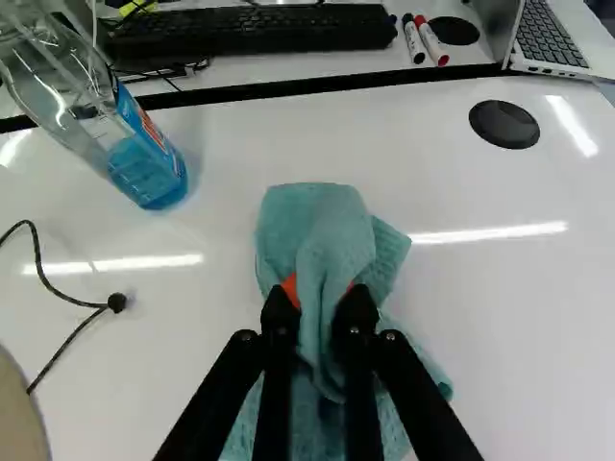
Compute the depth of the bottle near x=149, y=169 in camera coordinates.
8.6 inches
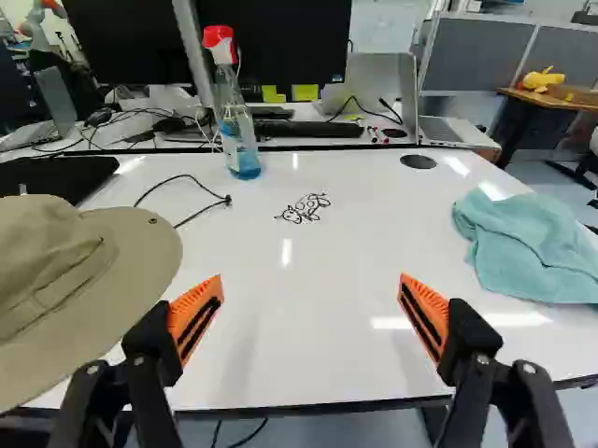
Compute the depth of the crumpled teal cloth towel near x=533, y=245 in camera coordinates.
11.6 inches
